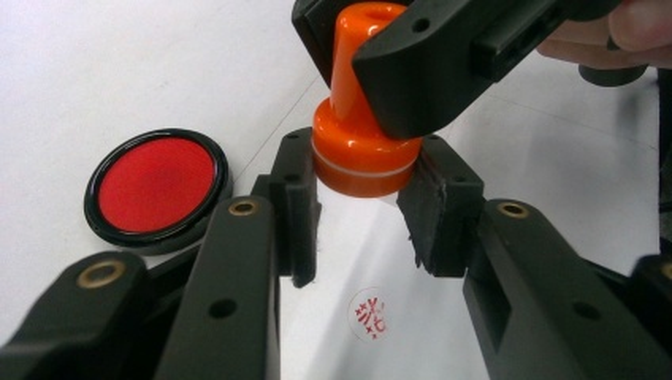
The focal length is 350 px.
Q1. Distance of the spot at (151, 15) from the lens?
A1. 11 in

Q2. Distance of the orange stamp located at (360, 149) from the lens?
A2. 4 in

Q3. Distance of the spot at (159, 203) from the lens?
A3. 6 in

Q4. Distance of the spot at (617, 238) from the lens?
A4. 6 in

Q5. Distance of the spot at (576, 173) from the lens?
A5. 7 in

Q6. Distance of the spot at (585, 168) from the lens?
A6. 7 in

